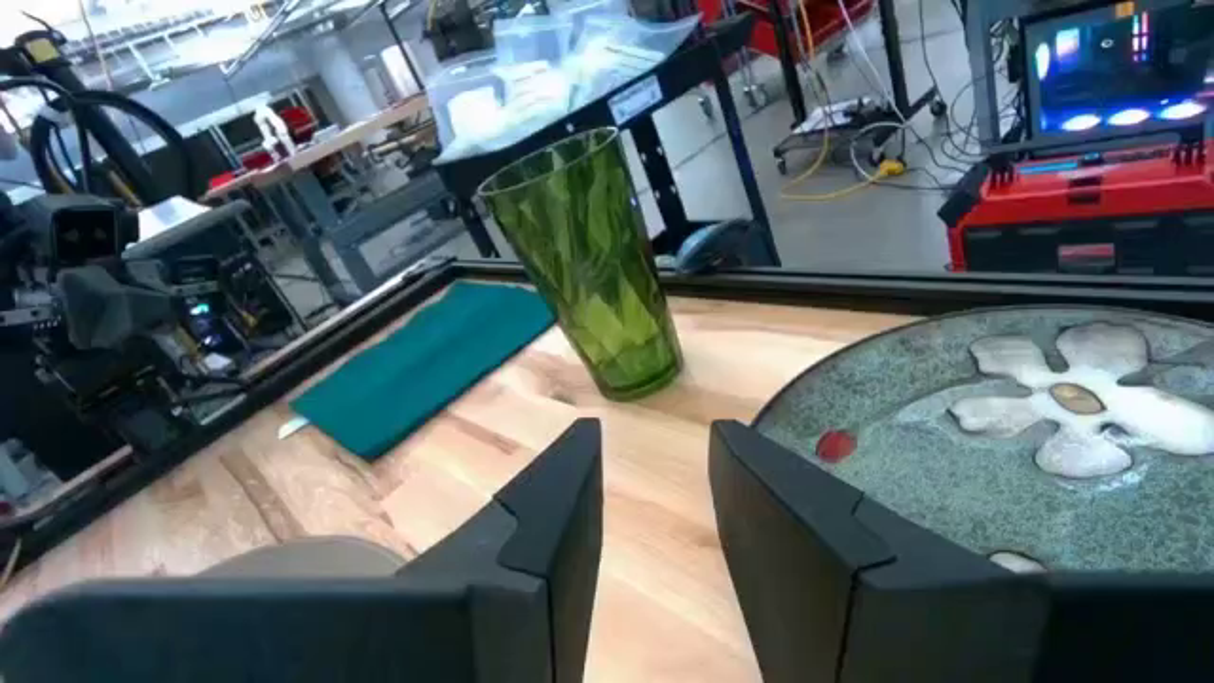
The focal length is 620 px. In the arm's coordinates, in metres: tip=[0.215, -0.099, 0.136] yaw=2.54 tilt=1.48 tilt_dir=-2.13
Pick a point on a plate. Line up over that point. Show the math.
Plate: pixel (1027, 437)
Where the gripper would land: below the picture
Error right in the picture ≈ 0.122 m
Error up in the picture ≈ 0.119 m
Picture right, in the arm's axes = (cos(yaw), sin(yaw)) = (cos(2.54), sin(2.54)) = (-0.824, 0.566)
Picture up, in the arm's axes = (-sin(yaw), cos(yaw)) = (-0.566, -0.824)
Move = error right · picture right + error up · picture up = 0.122 · (-0.824, 0.566) + 0.119 · (-0.566, -0.824) = (-0.168, -0.029) m
Target = tip + move = (0.215, -0.099) + (-0.168, -0.029) = (0.047, -0.128) m
Distance to move = √((-0.168)² + (-0.029)²) = 0.170 m
Lined up before moving (within 0.02 m)? 0.170 ≥ 0.02, so no
